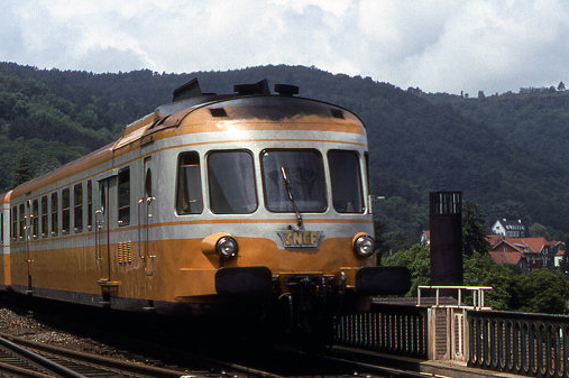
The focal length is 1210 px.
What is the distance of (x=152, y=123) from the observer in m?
16.2

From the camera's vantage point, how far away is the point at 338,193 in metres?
15.2

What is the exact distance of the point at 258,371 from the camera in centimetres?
1444

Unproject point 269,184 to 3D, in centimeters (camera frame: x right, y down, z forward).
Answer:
(-18, -5, 1478)

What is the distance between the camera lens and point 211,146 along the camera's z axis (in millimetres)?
14732

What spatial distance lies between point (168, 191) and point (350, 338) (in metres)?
5.86

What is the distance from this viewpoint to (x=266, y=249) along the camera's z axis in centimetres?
1457

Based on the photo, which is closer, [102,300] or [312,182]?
[312,182]

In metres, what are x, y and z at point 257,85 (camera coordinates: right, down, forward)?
(-0.35, -1.37, 16.11)

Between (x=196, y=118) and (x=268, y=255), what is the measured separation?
1.90 meters

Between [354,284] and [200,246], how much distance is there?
194cm

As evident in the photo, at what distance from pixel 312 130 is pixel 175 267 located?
239cm

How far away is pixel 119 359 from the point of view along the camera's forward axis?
1732 centimetres

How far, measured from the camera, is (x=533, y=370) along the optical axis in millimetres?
13377

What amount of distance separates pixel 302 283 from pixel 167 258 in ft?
5.73

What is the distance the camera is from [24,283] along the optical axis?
26387mm

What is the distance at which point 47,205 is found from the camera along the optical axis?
23424mm

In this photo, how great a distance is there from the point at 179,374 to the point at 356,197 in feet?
10.3

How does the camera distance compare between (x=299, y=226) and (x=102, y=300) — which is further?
(x=102, y=300)

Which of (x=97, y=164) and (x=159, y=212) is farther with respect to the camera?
(x=97, y=164)

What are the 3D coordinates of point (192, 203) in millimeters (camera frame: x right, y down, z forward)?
(-1109, 177, 14742)
